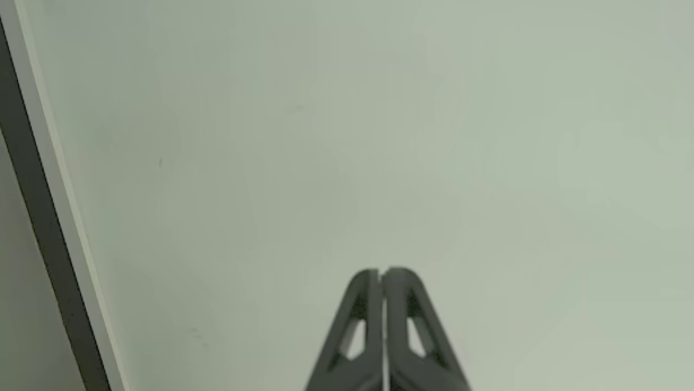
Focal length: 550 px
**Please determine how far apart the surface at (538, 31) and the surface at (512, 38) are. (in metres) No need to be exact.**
0.03

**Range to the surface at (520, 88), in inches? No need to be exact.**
25

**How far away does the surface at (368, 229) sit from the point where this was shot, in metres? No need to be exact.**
0.74

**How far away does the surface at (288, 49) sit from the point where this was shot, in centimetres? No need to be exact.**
65

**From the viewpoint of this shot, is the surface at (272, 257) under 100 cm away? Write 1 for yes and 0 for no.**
1

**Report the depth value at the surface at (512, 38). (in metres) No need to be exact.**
0.63

